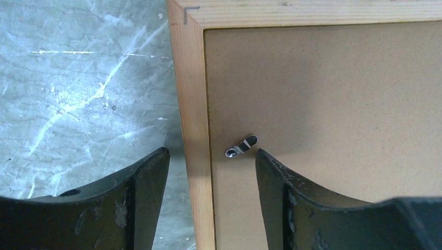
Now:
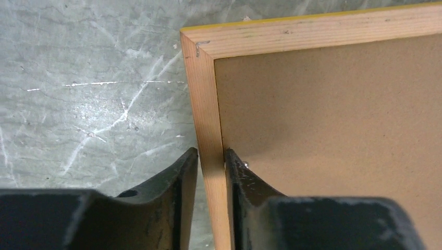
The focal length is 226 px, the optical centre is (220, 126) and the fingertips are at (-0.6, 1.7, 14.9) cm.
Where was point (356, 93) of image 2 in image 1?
[353, 80]
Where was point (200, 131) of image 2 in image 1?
[185, 113]
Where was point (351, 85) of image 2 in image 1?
[348, 70]
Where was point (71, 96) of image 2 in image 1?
[38, 65]
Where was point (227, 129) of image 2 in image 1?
[215, 111]
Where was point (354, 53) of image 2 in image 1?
[354, 36]
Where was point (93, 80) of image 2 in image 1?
[64, 48]
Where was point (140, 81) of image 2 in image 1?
[120, 53]
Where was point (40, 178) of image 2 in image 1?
[1, 159]
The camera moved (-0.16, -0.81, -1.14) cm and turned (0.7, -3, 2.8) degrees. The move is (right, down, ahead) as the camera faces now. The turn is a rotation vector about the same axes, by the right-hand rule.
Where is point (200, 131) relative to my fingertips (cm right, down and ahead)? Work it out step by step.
Same point in image 1: (185, 113)
Lens distortion: small
Corrected for the turn = (185, 113) rotated by (-0.7, 3, -2.8) degrees = (197, 117)
Shift in y = 117 - 131 = -14 px
Pixels from centre = 117 - 126 = -9 px
Depth = (focal length · move down - pixels from centre · move ahead) / shift = (226 · (-0.81) - (-9) · (-1.14)) / (-14) = (-183.06 - 10.26) / (-14) = -193.32 / (-14) = 13.8 cm
Right of the camera = (x - centre x) · depth / focal length = (200 - 220) · 13.8 / 226 = -1.2 cm
Down from the camera = (y - centre y) · depth / focal length = (131 - 126) · 13.8 / 226 = 0.3 cm
From the fingertips = (right, down, depth) - fingertips = (-1.2, 0.3, 13.8) - (-0.6, 1.7, 14.9) = (-0.6, -1.4, -1.1) cm
Between the fingers? maybe
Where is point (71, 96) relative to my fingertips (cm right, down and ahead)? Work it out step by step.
Same point in image 1: (38, 65)
Lens distortion: small
Corrected for the turn = (38, 65) rotated by (-0.7, 3, -2.8) degrees = (55, 79)
Shift in y = 79 - 96 = -17 px
Pixels from centre = 79 - 126 = -47 px
Depth = (focal length · move down - pixels from centre · move ahead) / shift = (226 · (-0.81) - (-47) · (-1.14)) / (-17) = (-183.06 - 53.58) / (-17) = -236.64 / (-17) = 13.9 cm
Right of the camera = (x - centre x) · depth / focal length = (71 - 220) · 13.9 / 226 = -9.2 cm
Down from the camera = (y - centre y) · depth / focal length = (96 - 126) · 13.9 / 226 = -1.8 cm
From the fingertips = (right, down, depth) - fingertips = (-9.2, -1.8, 13.9) - (-0.6, 1.7, 14.9) = (-8.6, -3.5, -1.0) cm
Between the fingers? no
